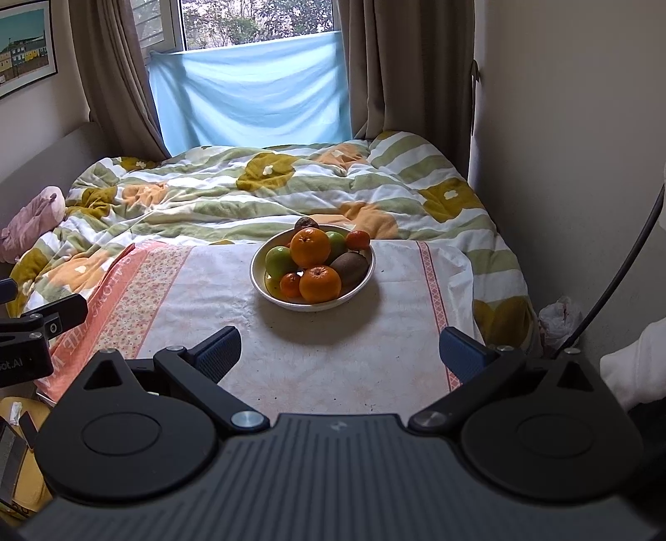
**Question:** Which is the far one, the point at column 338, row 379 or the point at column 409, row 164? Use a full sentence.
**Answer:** For the point at column 338, row 379 versus the point at column 409, row 164, the deeper object is the point at column 409, row 164.

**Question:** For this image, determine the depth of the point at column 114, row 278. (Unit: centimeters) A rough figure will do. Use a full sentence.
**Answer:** The range from the camera to the point at column 114, row 278 is 52cm.

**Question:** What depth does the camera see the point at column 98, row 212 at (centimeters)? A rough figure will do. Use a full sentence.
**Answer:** From where the picture was taken, the point at column 98, row 212 is about 101cm away.

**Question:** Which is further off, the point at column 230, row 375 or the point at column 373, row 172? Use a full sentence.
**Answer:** In this photo, of the point at column 230, row 375 and the point at column 373, row 172, the more distant one is the point at column 373, row 172.

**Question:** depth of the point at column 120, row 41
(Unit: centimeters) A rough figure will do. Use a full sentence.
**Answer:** The estimated depth of the point at column 120, row 41 from the camera is 103cm.

